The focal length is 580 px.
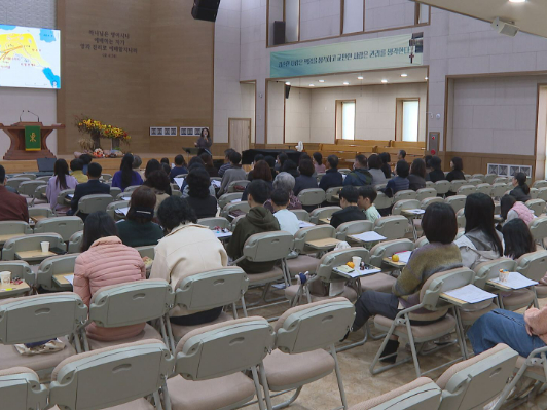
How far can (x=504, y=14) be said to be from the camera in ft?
23.4

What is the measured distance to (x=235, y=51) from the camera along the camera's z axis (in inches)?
822

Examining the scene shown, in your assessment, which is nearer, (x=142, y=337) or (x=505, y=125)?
(x=142, y=337)

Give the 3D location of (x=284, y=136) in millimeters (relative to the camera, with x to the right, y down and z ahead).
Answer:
(413, -2618, 21887)

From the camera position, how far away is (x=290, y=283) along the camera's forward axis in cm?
549

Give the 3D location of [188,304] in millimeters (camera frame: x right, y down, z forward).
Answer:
(-557, 656, 3798)

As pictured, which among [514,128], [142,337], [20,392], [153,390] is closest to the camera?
[20,392]

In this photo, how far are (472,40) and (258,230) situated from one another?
1140 centimetres

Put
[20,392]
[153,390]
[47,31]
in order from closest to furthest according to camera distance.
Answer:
[20,392], [153,390], [47,31]

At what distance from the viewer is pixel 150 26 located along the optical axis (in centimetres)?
2107

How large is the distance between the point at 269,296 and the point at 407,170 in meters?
4.06

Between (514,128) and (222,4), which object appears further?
(222,4)

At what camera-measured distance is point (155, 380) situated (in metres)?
2.62

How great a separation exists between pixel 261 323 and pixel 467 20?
1366 cm

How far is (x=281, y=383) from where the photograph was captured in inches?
122

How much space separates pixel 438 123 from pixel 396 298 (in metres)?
12.2

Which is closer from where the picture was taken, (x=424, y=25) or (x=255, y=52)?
(x=424, y=25)

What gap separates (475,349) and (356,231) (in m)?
2.15

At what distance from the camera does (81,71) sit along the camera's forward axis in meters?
19.7

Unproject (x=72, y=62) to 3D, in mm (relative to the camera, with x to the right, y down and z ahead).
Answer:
(-6726, -4784, 19405)

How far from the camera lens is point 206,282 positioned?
3.82 metres

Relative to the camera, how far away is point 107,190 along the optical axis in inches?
306

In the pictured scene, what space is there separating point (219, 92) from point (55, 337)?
18012 millimetres
